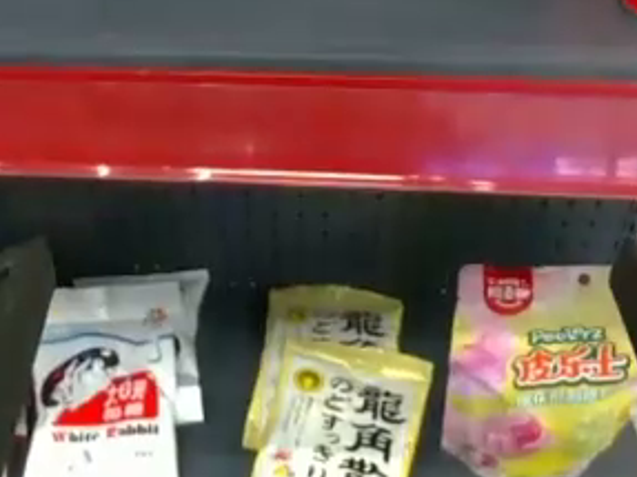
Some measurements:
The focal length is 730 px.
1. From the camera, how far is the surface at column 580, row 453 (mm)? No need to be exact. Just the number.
604
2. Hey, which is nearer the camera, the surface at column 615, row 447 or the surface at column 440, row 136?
surface at column 440, row 136
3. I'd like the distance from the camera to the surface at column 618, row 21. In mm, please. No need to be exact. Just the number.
294
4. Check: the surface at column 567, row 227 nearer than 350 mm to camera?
No
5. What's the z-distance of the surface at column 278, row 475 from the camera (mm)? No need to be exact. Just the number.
583
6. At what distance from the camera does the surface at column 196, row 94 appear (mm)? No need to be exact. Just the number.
265
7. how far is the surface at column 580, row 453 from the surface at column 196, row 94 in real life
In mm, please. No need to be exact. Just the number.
484
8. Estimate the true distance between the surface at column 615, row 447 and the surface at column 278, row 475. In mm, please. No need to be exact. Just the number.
304
